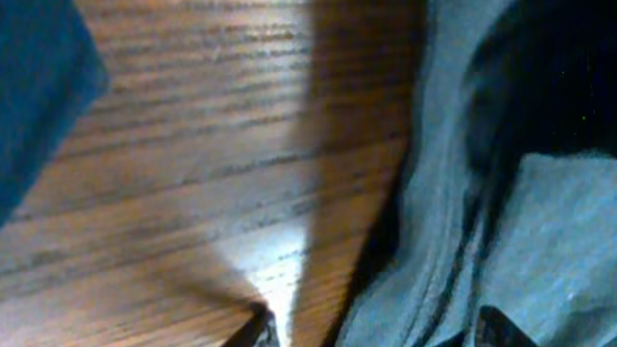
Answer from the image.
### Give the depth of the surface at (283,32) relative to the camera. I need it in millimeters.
~66 millimeters

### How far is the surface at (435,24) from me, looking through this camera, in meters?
~0.073 meters

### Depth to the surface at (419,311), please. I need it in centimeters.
~11.6 centimeters

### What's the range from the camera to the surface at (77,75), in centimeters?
~5.8 centimeters

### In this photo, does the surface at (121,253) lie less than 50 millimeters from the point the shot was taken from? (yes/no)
no

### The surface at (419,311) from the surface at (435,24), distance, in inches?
~2.7 inches

